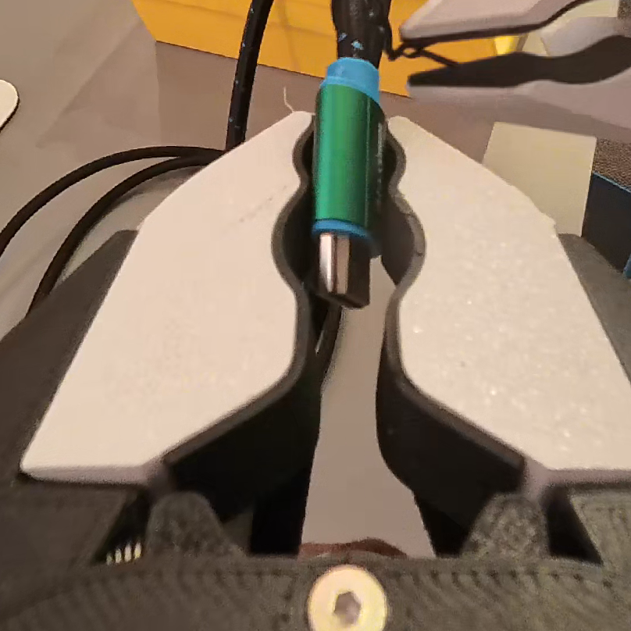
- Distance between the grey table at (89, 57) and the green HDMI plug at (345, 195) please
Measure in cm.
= 47.1
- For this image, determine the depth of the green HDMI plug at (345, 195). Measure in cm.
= 9.8
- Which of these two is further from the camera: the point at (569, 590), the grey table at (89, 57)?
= grey table at (89, 57)
